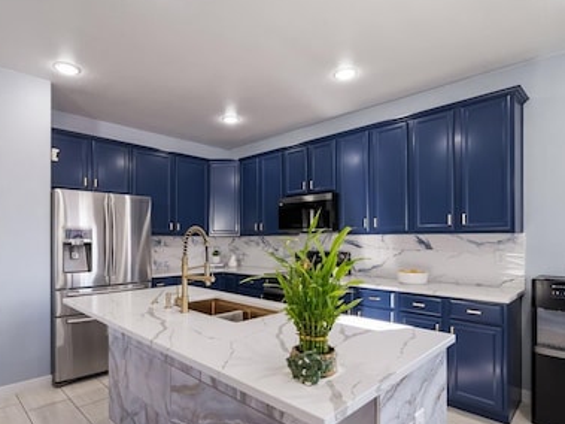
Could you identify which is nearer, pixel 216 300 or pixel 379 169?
pixel 216 300

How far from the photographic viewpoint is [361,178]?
3.72 metres

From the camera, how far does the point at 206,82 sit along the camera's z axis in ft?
10.4

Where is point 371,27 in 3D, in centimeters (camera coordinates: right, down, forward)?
(57, -118, 238)

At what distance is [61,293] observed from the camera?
3.03 meters

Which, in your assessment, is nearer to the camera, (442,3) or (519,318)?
(442,3)

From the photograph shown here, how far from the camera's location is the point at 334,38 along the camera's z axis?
8.15 feet

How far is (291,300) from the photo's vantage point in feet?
3.76

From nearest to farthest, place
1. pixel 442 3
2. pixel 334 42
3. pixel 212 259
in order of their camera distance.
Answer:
pixel 442 3 → pixel 334 42 → pixel 212 259

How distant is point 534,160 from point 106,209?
3780mm

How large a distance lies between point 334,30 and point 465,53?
3.61 ft

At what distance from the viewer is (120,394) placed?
2.27 meters

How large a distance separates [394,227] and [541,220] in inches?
44.0

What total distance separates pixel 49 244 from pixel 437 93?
3.83m

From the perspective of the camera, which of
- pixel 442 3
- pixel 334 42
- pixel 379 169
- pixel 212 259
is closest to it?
pixel 442 3

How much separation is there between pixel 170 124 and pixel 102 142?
872 millimetres

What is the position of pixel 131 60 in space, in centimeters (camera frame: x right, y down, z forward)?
(-118, -117, 273)

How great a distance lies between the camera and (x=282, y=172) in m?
4.48

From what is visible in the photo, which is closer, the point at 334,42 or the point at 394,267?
the point at 334,42

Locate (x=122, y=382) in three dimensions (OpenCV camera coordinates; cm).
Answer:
(-105, 113, 223)

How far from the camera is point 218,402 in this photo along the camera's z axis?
1.57m

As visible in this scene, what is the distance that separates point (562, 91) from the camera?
285cm

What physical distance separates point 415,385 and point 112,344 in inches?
77.6
